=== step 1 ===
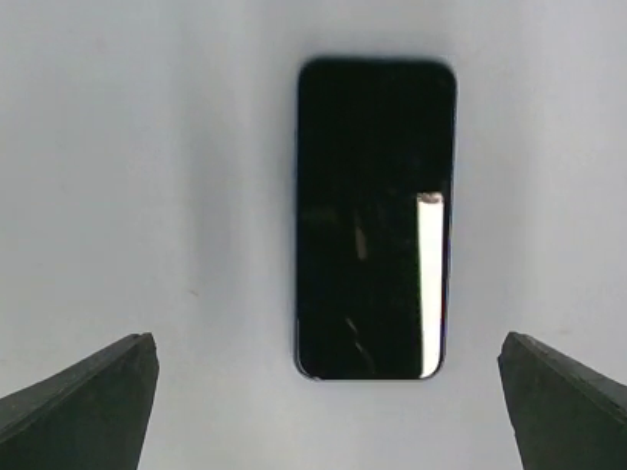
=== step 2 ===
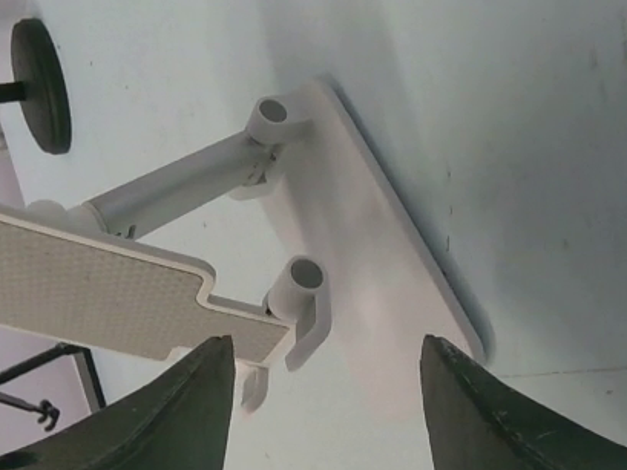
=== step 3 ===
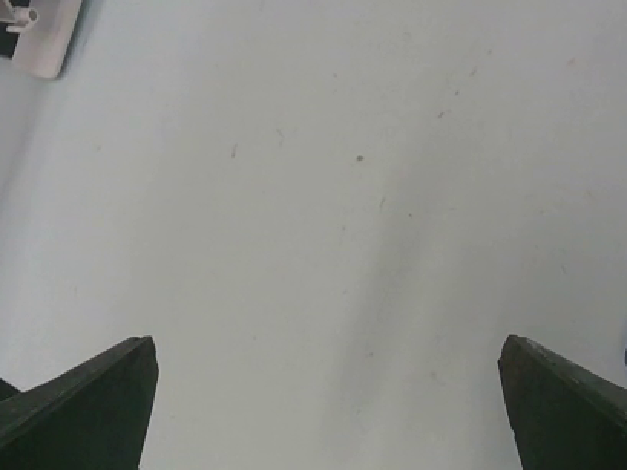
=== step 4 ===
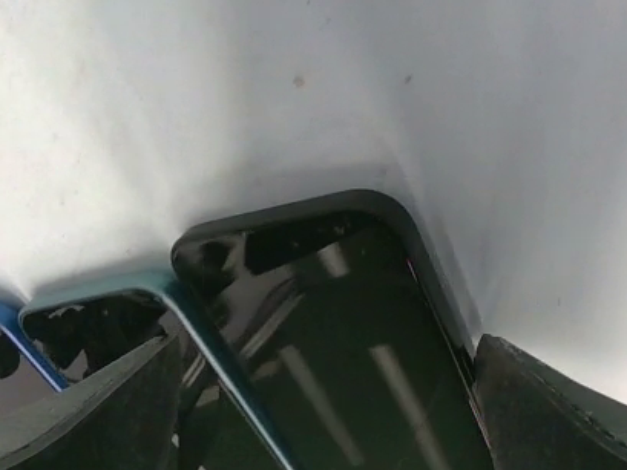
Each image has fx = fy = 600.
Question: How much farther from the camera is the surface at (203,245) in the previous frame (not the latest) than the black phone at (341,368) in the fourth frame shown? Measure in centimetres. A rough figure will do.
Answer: 27

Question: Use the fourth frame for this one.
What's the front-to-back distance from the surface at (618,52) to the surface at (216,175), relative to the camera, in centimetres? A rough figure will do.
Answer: 4

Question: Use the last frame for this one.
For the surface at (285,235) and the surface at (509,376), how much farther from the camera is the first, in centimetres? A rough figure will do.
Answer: 3

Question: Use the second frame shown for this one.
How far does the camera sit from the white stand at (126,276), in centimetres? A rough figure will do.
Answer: 15

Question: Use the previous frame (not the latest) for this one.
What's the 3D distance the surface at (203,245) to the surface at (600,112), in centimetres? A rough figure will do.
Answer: 27

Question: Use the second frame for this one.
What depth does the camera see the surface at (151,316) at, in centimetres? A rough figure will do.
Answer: 16

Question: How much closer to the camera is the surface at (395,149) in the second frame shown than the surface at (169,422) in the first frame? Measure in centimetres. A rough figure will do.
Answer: 9

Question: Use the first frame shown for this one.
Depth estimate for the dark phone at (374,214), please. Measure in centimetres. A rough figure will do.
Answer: 27

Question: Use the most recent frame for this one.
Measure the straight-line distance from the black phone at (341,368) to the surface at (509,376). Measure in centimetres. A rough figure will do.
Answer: 6

